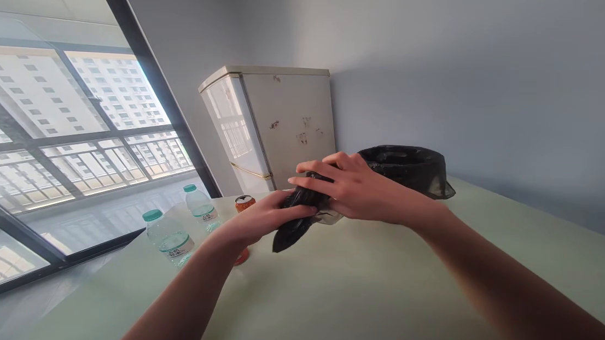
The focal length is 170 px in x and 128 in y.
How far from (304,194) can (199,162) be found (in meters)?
1.596

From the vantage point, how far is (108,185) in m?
2.677

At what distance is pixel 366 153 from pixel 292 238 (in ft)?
1.326

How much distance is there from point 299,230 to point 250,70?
0.729 meters

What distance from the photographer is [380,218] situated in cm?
22.4

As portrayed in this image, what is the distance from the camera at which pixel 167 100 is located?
1.191 m

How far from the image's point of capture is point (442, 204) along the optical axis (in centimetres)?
21.7

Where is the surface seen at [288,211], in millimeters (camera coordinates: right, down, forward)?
(-18, 67, 214)

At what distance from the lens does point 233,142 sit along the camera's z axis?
1200 millimetres

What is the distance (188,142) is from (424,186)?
5.472ft

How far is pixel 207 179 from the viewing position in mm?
1627

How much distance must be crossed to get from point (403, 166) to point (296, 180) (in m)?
0.258

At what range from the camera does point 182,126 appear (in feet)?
4.308

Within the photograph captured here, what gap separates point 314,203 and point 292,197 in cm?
3.3

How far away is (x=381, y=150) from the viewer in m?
0.530

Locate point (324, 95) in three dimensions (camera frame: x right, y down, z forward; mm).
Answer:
(114, -518, 868)

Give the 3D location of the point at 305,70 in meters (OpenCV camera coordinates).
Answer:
(0.011, -0.606, 0.742)

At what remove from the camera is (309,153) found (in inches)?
37.00
